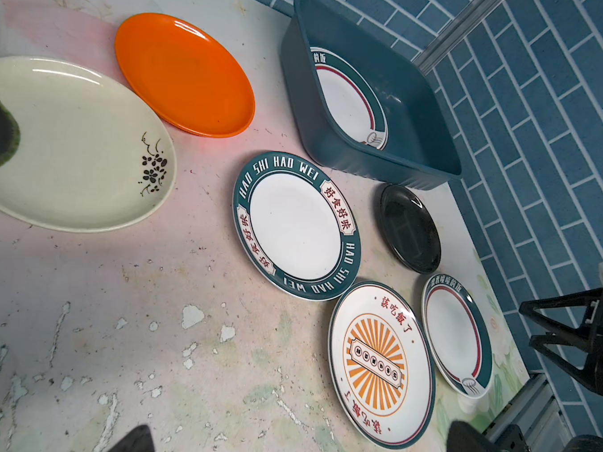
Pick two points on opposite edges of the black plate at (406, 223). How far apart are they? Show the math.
Physical size ~ 15.1 cm
Opposite edges: (385, 187), (432, 271)
Size in the image = sqrt((432 - 385)**2 + (271 - 187)**2) = 96 px
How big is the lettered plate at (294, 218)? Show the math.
Physical size ~ 18.1 cm
Opposite edges: (254, 157), (338, 295)
Size in the image = sqrt((338 - 254)**2 + (295 - 157)**2) = 162 px
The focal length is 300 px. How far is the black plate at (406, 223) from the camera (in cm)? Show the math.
Distance from the camera = focal length * physical size / size in the image = 300 * 15.1 / 96 = 47.2 cm
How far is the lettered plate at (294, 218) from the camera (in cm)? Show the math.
Distance from the camera = focal length * physical size / size in the image = 300 * 18.1 / 162 = 33.5 cm
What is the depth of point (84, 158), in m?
0.259
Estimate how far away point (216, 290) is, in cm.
28.9
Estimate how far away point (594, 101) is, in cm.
54.4
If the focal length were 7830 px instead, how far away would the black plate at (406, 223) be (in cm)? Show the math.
Distance from the camera = focal length * physical size / size in the image = 7830 * 15.1 / 96 = 1231.6 cm
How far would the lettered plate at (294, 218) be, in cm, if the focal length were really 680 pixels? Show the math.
Distance from the camera = focal length * physical size / size in the image = 680 * 18.1 / 162 = 76.0 cm
